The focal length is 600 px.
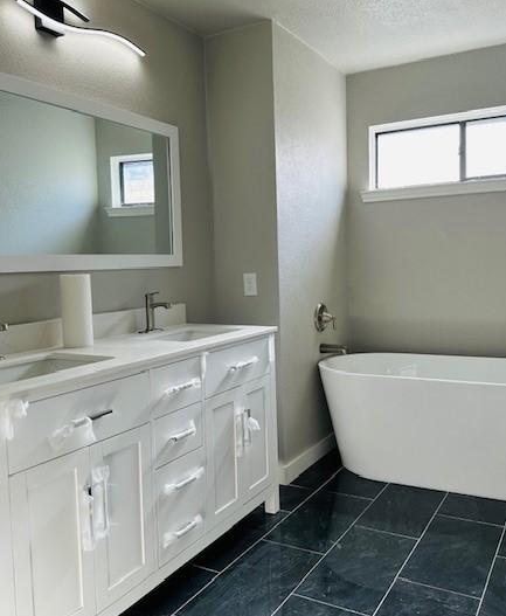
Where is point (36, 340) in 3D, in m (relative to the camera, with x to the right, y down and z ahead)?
(-0.78, 0.12, 2.22)

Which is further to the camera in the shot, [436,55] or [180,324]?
[436,55]

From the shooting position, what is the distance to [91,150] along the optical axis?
2489mm

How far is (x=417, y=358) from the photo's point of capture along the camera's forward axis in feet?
11.8

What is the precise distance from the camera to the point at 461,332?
3586 millimetres

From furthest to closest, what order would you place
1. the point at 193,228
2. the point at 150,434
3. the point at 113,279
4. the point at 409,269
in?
the point at 409,269, the point at 193,228, the point at 113,279, the point at 150,434

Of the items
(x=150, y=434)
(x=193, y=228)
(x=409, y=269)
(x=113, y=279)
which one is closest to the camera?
(x=150, y=434)

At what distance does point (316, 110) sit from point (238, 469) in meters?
2.07

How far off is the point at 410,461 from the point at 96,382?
1.86 m

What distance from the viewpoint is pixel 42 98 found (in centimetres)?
225

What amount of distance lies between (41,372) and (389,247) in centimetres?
241

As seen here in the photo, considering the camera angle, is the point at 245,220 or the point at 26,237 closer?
the point at 26,237

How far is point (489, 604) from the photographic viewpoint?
195 cm

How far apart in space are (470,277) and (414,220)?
1.61 ft

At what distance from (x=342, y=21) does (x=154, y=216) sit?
1332 mm

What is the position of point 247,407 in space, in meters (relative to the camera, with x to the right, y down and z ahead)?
(-0.02, 0.42, 2.52)

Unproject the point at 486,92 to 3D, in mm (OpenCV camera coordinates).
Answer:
(1324, -1216, 3443)

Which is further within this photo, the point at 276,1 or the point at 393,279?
the point at 393,279

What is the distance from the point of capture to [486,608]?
1932mm

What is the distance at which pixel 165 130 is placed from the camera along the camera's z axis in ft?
9.42

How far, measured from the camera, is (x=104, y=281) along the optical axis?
2563 millimetres

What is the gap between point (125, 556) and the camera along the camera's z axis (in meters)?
1.83

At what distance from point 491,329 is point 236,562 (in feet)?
6.81
